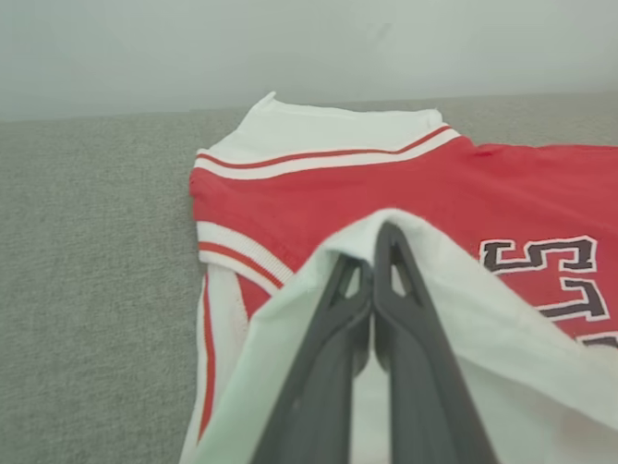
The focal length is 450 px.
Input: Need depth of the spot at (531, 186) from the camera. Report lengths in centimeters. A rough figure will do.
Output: Looks like 25 centimeters.
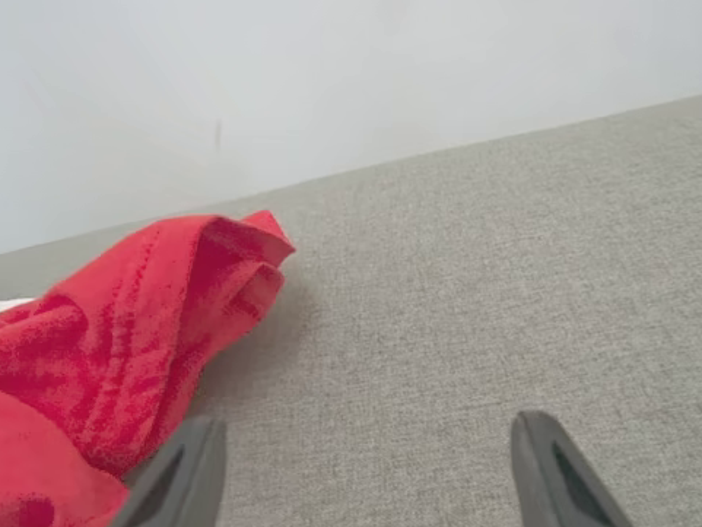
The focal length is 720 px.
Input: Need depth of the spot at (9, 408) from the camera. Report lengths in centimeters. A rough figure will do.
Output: Looks like 19 centimeters.
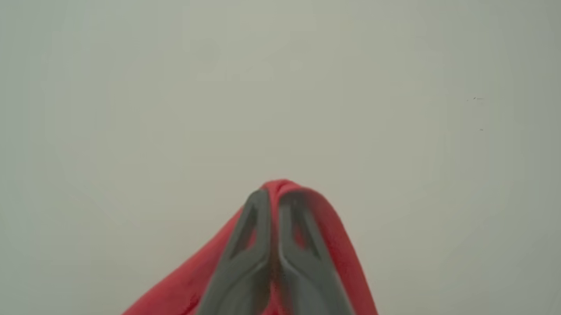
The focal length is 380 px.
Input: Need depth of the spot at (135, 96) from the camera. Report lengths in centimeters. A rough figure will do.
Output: Looks like 45 centimeters.
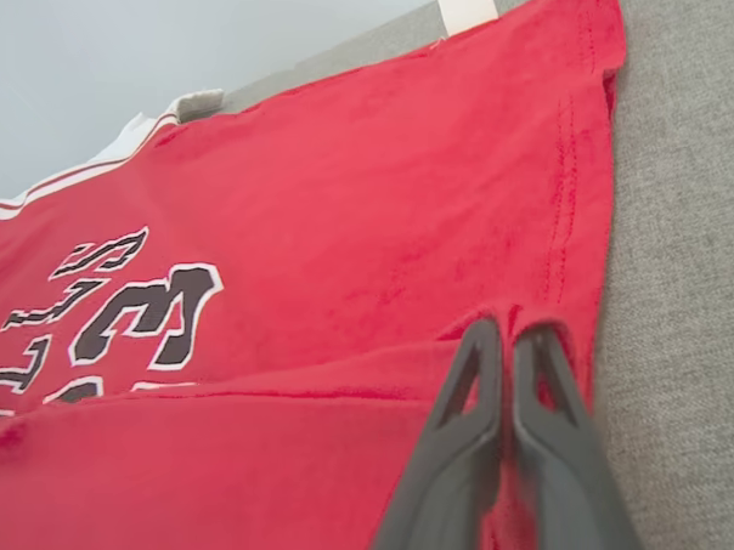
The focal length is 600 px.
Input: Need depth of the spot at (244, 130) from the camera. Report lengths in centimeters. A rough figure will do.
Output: Looks like 35 centimeters.
